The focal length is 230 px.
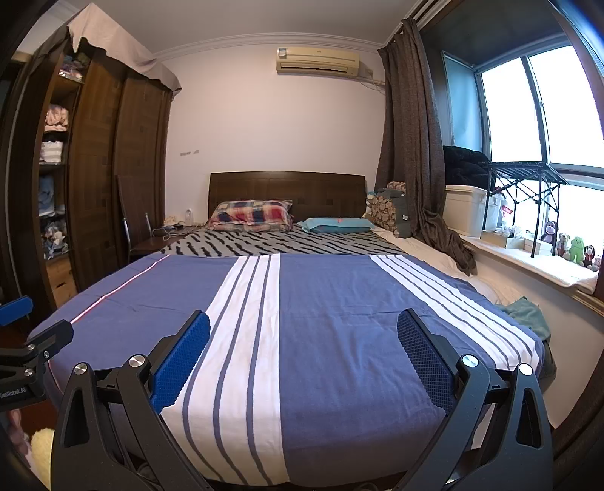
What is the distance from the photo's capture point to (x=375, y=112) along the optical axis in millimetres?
1976

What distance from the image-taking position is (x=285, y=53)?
1.622m

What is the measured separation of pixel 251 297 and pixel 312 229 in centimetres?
112.8

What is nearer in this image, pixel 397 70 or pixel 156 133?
pixel 397 70

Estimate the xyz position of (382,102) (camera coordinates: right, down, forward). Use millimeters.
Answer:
(830, -1497, 1945)

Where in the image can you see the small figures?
[573, 247]

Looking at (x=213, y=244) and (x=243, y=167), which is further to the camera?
(x=243, y=167)

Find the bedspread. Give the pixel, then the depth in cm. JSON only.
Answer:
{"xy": [332, 302], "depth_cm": 65.5}

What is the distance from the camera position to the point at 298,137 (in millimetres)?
2031

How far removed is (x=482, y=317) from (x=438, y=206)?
1137 millimetres

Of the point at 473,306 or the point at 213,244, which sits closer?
the point at 473,306

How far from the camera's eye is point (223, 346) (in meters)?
0.439

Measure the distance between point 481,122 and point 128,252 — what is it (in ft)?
10.474

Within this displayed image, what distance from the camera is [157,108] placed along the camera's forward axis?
167.0 cm

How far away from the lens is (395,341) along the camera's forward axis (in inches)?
17.91

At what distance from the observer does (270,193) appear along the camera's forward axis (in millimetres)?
2069

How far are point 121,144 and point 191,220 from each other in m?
1.067

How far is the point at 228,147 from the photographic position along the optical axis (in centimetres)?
202.1

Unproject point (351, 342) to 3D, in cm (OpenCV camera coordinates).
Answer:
(10.3, 19.3, 44.9)
